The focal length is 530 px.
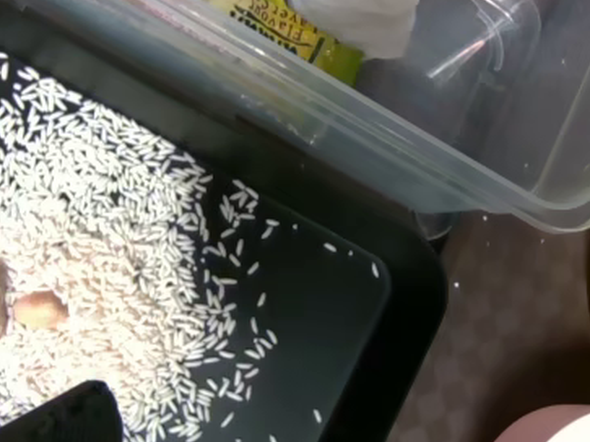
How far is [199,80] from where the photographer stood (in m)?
0.213

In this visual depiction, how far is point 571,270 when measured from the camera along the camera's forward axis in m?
0.255

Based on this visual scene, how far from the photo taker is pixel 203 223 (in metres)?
0.229

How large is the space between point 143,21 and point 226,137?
2.19 inches

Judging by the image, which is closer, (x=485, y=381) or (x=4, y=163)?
(x=4, y=163)

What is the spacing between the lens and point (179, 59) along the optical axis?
0.207 meters

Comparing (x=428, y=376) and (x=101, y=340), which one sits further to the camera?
(x=428, y=376)

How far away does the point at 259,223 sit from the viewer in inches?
9.14

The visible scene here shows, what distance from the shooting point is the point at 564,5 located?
235 millimetres

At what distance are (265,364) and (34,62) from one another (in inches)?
6.06

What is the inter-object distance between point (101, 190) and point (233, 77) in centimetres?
7.3

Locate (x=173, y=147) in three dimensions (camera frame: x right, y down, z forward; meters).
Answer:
(-0.050, -0.031, 0.229)

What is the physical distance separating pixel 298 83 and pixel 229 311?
0.368 ft

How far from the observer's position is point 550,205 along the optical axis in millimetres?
150

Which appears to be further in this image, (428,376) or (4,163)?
(428,376)

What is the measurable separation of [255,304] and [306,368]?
0.117 feet

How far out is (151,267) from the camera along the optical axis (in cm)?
22.3

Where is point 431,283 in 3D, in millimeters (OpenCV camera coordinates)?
(60, 28, 228)

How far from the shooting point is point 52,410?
0.079 meters

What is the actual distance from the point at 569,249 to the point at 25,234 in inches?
9.74

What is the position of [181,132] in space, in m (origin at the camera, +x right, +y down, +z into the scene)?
(-0.047, -0.037, 0.228)
